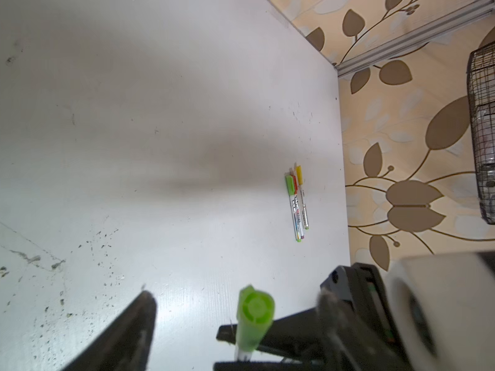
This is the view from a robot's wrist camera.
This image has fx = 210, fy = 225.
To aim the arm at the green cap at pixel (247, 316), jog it 0.4 cm right and 0.0 cm down.
